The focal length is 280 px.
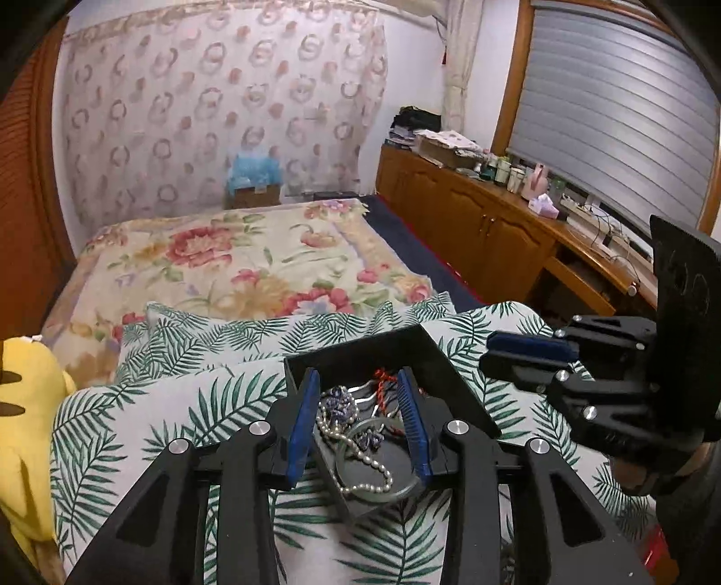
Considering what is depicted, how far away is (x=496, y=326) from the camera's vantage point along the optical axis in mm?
354

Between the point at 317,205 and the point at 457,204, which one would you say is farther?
the point at 457,204

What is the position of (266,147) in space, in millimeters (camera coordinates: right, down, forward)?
(-645, -1085, 1596)

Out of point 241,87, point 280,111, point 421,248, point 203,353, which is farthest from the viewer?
point 280,111

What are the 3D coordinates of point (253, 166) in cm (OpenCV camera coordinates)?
(-71.7, -94.1, 159.3)

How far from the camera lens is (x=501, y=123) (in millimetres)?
1397

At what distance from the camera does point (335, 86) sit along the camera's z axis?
1.45m

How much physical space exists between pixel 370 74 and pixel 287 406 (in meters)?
2.18

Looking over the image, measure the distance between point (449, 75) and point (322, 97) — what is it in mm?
960

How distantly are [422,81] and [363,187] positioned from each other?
1064 millimetres

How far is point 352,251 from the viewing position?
993 millimetres

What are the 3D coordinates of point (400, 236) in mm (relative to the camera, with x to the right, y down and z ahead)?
(170, -295, 1138)

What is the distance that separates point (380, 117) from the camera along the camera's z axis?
1767mm

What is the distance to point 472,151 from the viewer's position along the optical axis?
139.8cm

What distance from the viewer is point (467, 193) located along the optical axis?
4.566 feet

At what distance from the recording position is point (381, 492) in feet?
0.58

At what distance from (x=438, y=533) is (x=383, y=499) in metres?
0.06

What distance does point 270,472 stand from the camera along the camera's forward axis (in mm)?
64

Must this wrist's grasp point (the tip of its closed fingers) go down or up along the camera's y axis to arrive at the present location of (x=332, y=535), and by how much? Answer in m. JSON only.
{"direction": "down", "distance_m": 0.133}

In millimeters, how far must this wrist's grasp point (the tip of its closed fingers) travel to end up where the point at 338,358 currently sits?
96

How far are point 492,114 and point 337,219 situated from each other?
1.42 m

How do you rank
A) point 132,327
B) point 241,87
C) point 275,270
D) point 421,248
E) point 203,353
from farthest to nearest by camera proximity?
point 241,87
point 421,248
point 275,270
point 132,327
point 203,353

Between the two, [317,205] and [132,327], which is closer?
[132,327]

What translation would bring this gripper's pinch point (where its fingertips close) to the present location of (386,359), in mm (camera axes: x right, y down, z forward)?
(25, 14, 121)

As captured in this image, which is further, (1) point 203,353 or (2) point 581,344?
(1) point 203,353

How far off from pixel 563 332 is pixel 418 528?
0.584ft

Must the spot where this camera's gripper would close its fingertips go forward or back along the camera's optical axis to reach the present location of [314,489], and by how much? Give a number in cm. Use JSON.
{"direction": "forward", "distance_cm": 4.7}
